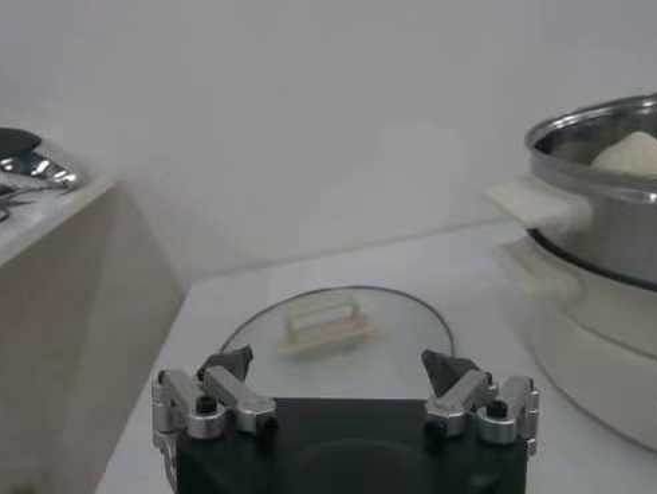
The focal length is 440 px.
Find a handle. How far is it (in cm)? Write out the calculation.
Location: (539, 204)
Edge pixels: (495, 187), (588, 226)
Span in the image = sqrt((588 - 495)^2 + (226 - 187)^2) = 101 px
True span: about 7.8 cm
Depth = focal length * true span / span in the image = 440 * 7.8 / 101 = 34.0 cm
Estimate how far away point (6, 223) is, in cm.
50.6
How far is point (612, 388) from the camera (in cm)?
33.3
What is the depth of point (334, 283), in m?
0.660
